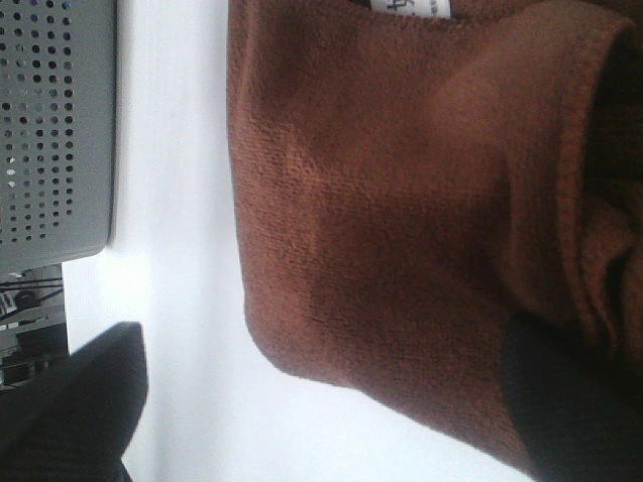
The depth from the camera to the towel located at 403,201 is 0.13 m.
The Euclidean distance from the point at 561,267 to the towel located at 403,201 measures 0.04 m.
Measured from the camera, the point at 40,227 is 0.39 m away.
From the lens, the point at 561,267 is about 0.11 m away.
